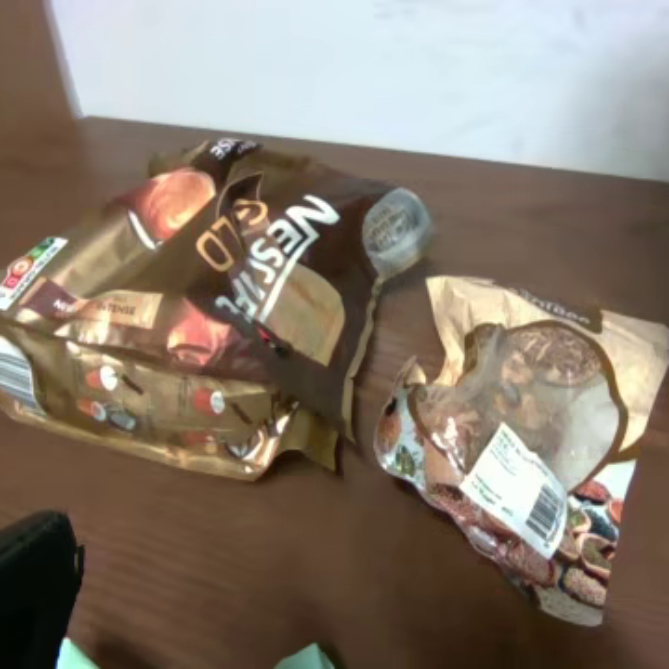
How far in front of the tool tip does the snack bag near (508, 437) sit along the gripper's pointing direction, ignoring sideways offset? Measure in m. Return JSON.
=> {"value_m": 0.157}
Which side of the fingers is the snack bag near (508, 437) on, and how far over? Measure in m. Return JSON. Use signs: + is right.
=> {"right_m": 0.060}
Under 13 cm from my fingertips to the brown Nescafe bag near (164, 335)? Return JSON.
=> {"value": false}
